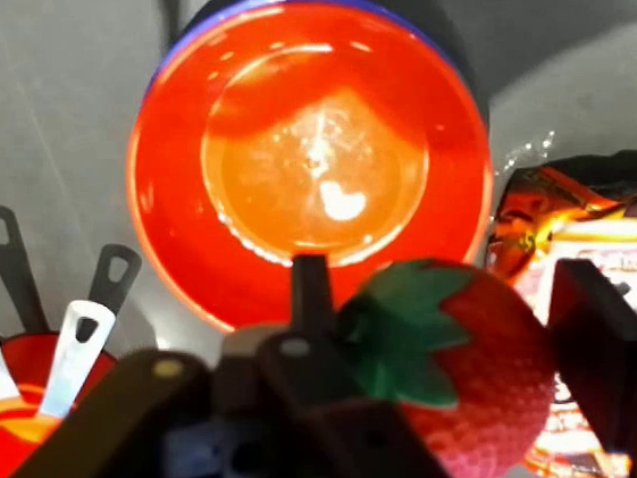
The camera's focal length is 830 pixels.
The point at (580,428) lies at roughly 38cm from the camera.
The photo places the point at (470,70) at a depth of 35cm.
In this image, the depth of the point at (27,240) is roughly 40cm.
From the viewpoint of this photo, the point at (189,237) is 36cm away.
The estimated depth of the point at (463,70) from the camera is 35cm.
